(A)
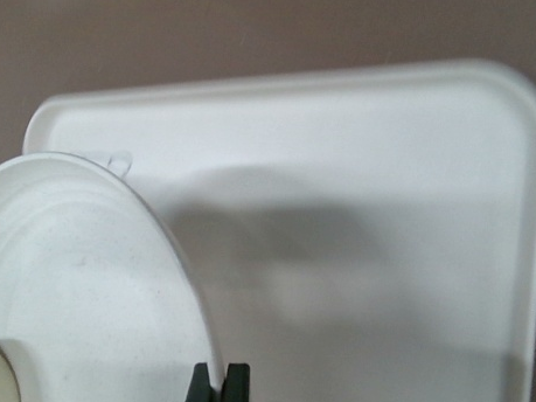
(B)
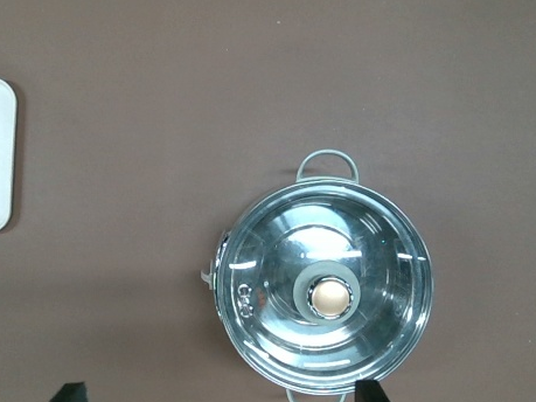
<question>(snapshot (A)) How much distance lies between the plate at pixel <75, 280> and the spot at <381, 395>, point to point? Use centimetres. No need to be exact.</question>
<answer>15 cm</answer>
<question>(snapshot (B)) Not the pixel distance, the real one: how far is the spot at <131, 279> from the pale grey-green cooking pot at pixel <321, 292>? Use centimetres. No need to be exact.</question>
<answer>31 cm</answer>
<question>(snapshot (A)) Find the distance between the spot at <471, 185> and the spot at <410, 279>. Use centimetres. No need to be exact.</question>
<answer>5 cm</answer>
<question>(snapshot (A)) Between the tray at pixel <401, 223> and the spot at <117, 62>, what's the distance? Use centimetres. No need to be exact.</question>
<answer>20 cm</answer>
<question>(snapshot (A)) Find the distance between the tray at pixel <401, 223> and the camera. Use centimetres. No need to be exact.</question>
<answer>20 cm</answer>
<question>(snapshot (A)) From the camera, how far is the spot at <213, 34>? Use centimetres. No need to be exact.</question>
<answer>25 cm</answer>
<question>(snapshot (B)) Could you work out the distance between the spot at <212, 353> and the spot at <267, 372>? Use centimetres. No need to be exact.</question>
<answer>15 cm</answer>
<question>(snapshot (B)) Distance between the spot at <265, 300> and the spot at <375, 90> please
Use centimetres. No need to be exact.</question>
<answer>32 cm</answer>
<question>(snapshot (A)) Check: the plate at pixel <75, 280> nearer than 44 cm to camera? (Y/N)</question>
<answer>Y</answer>
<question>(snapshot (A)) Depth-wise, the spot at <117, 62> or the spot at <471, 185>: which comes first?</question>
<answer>the spot at <471, 185></answer>
